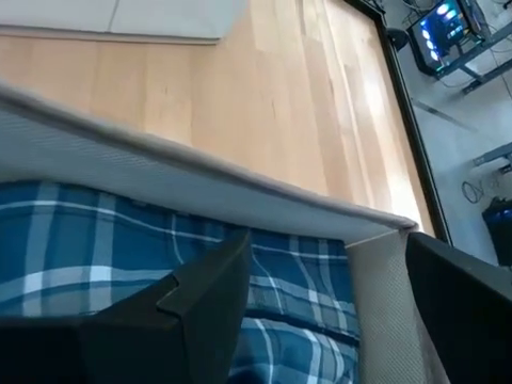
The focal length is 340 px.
Is the plaid shirt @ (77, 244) positioned to the left or right of the gripper in this frame? Answer: Left
